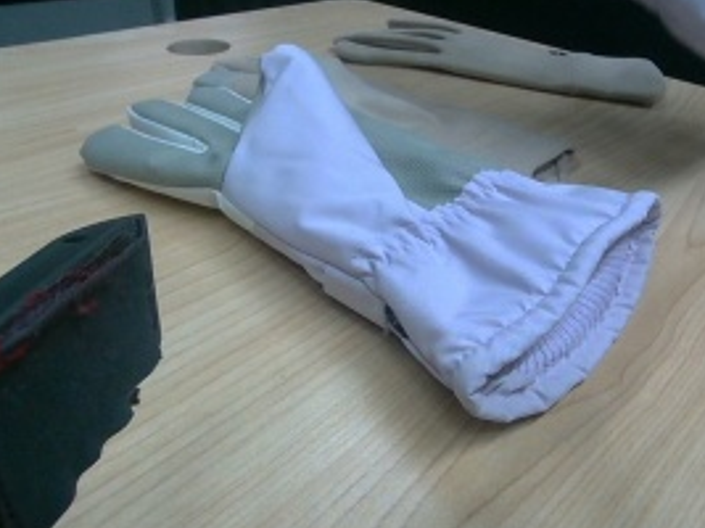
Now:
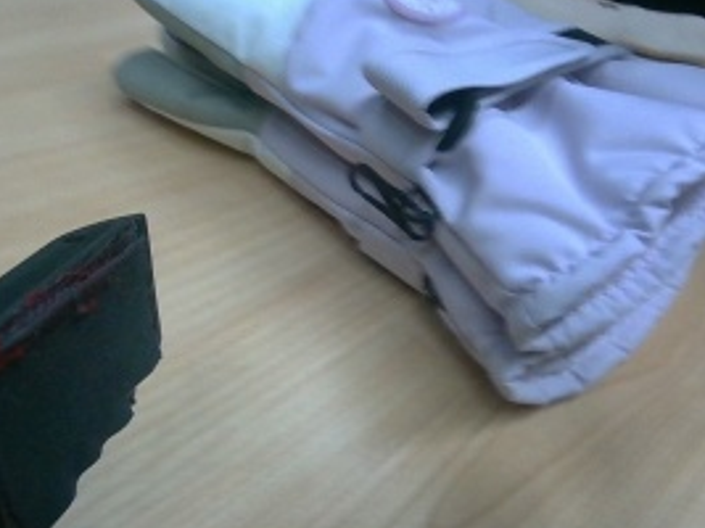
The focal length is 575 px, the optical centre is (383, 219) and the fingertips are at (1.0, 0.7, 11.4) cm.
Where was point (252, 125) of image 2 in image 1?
[217, 183]
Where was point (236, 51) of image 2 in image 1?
[204, 114]
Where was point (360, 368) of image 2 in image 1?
[335, 396]
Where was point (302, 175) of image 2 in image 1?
[266, 227]
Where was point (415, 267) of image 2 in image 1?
[377, 301]
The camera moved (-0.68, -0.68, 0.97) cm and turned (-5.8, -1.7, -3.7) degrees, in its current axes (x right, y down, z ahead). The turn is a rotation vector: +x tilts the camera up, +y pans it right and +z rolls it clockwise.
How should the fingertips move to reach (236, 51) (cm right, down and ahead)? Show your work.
Match in image 1: (204, 114)
Lens distortion: small, but the shift is too small to rely on once the turn is undone
Depth by eye ≈ 19.7 cm
Right of the camera = (x − centre x) × depth ÷ focal length = (236 − 383) × 19.7 ÷ 575 = -5.0 cm
Down from the camera = (y − centre y) × depth ÷ focal length = (51 − 219) × 19.7 ÷ 575 = -5.8 cm
Offset = (right, down, depth) − fingertips = (-5.0, -5.8, 19.7) − (1.0, 0.7, 11.4) = (-6.0, -6.5, 8.3) cm
Between the fingers? no
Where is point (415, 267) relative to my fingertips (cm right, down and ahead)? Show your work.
Match in image 1: (377, 301)
Lens distortion: small
With the camera's turn undone = (377, 301) rotated by (5.8, 1.7, 3.7) degrees = (391, 242)
Disparity in y = 242 − 267 = -25 px
Pixels from centre = 242 − 219 = 23 px
Depth = (focal length × move down − pixels from centre × move ahead) ÷ disparity = (575 × (-0.68) − 23 × 0.97) ÷ (-25) = (-391 − 22.31) ÷ (-25) = -413.31 ÷ (-25) = 16.5 cm
Right of the camera = (x − centre x) × depth ÷ focal length = (415 − 383) × 16.5 ÷ 575 = 0.9 cm
Down from the camera = (y − centre y) × depth ÷ focal length = (267 − 219) × 16.5 ÷ 575 = 1.4 cm
Offset = (right, down, depth) − fingertips = (0.9, 1.4, 16.5) − (1.0, 0.7, 11.4) = (-0.1, 0.7, 5.1) cm
Between the fingers? no
